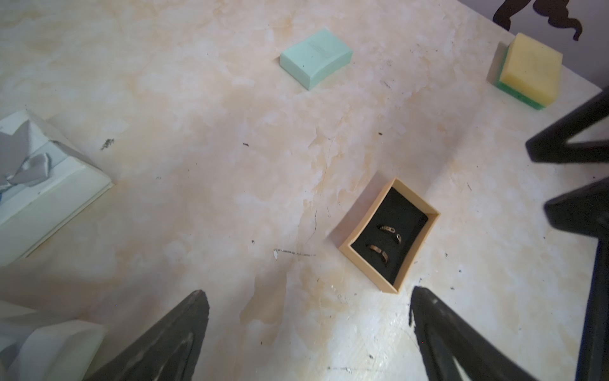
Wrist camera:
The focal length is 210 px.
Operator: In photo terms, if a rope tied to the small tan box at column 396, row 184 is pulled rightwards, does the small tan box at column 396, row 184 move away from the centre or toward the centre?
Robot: away from the centre
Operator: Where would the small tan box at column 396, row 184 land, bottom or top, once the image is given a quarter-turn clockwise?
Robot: bottom
